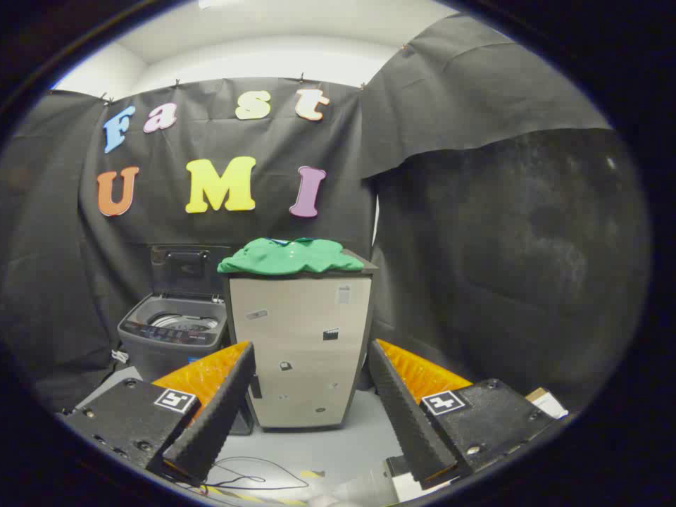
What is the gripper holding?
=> Nothing
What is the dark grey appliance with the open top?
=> A washing machine
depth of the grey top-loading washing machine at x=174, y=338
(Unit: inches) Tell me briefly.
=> From the lens, the grey top-loading washing machine at x=174, y=338 is about 19.4 inches away.
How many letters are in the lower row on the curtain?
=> Three
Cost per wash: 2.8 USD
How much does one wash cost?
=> One wash costs 2.8 USD.
